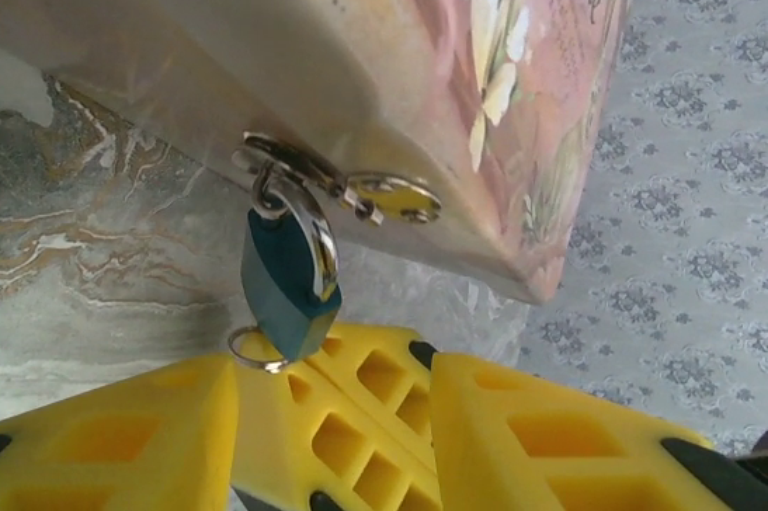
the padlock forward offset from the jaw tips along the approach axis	0.013 m.
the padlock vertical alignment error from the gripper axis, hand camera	Up 0.015 m.
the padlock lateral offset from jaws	Left 0.008 m.
